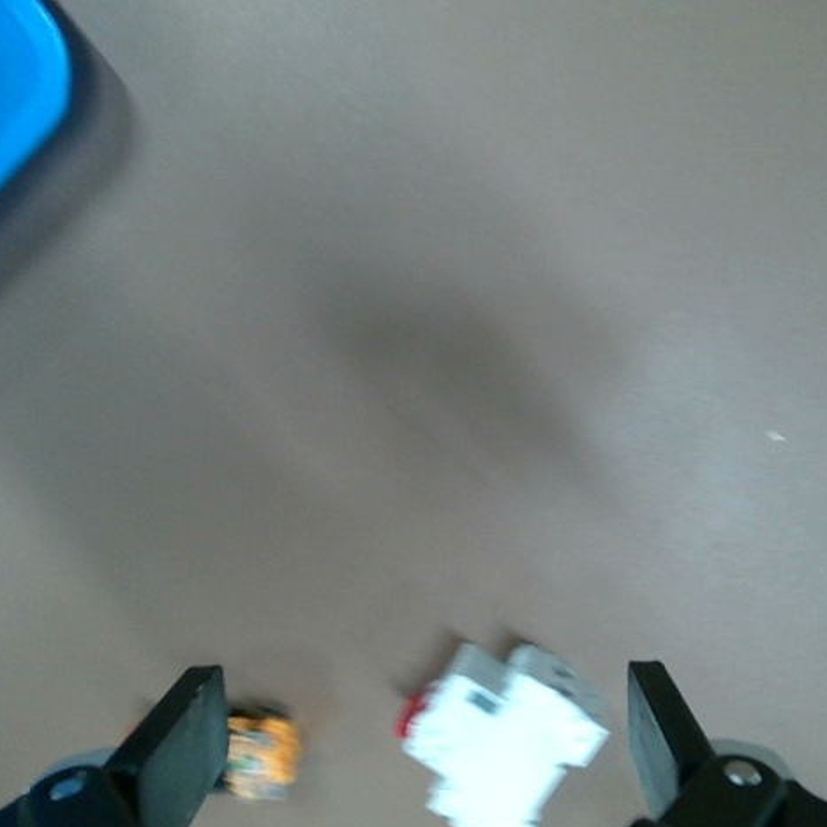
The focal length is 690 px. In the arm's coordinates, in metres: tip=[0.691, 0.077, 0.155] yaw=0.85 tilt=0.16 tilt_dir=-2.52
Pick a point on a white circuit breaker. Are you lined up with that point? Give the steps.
White circuit breaker: pixel (499, 730)
Where the gripper would land: (498, 526)
Gap right in the image ~ 0.004 m
Gap up in the image ~ -0.082 m
Image right, in the arm's axes = (cos(yaw), sin(yaw)) = (cos(0.85), sin(0.85)) = (0.660, 0.751)
Image up, in the arm's axes = (-sin(yaw), cos(yaw)) = (-0.751, 0.660)
Move = gap right * image right + gap up * image up = 0.004 * (0.660, 0.751) + (-0.082) * (-0.751, 0.660) = (0.064, -0.051) m
Goal = tip + move = (0.691, 0.077) + (0.064, -0.051) = (0.755, 0.026) m
Length of the move = sqrt(0.064**2 + (-0.051)**2) = 0.082 m
Lined up (within 0.02 m)? 0.082 >= 0.02, so no
